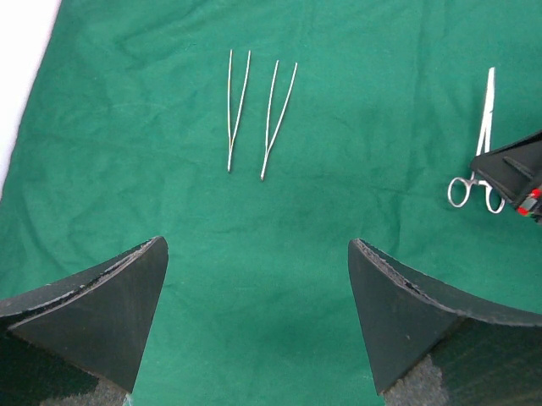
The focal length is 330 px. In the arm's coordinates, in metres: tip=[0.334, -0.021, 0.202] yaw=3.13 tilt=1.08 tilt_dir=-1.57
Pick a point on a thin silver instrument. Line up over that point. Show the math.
Thin silver instrument: pixel (484, 139)
Going straight down, the gripper lands at: (272, 259)
Error right in the picture ≈ 0.219 m
Error up in the picture ≈ 0.123 m
Picture right, in the arm's axes = (cos(yaw), sin(yaw)) = (cos(3.13), sin(3.13)) = (-1.000, 0.012)
Picture up, in the arm's axes = (-sin(yaw), cos(yaw)) = (-0.012, -1.000)
Move = error right * picture right + error up * picture up = 0.219 * (-1.000, 0.012) + 0.123 * (-0.012, -1.000) = (-0.220, -0.120) m
New position = tip + move = (0.334, -0.021) + (-0.220, -0.120) = (0.114, -0.141) m
Length of the move = sqrt((-0.220)^2 + (-0.120)^2) = 0.251 m
Lined up before the move (within 0.02 m)? 0.251 >= 0.02, so no
